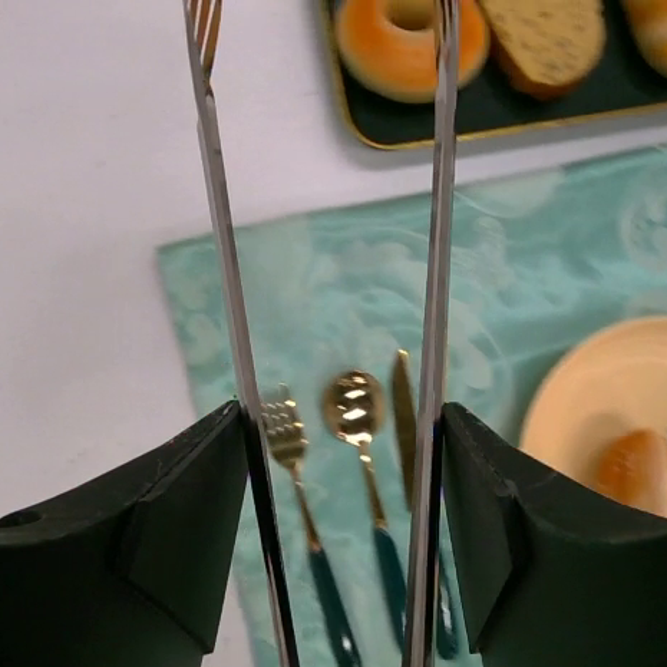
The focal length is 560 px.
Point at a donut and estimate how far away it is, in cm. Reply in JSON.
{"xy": [385, 36], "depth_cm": 35.1}
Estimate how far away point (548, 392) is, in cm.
35.6
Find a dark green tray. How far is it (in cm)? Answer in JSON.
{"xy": [624, 85], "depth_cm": 40.1}
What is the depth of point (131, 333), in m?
0.361
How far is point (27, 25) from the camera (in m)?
0.376
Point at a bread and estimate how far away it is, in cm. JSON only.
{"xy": [548, 42], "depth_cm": 37.3}
